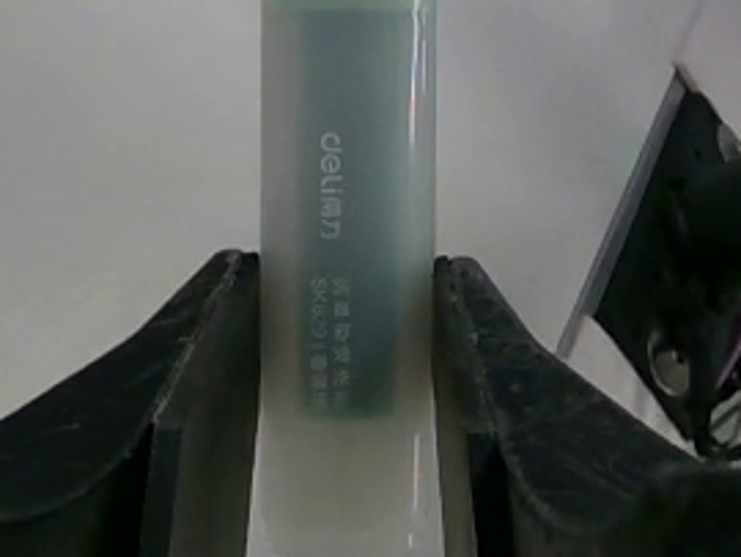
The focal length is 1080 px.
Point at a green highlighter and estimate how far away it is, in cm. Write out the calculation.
Pixel: (347, 185)
Edges: (264, 172), (432, 172)
Size in the image = 432 − 264 = 168 px
Actual size ≈ 2.2 cm
Distance = focal length × actual size ÷ size in the image = 1080 × 2.2 ÷ 168 = 14.1 cm
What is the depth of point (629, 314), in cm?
43.9
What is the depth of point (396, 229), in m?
0.138
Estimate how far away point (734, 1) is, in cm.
67.3
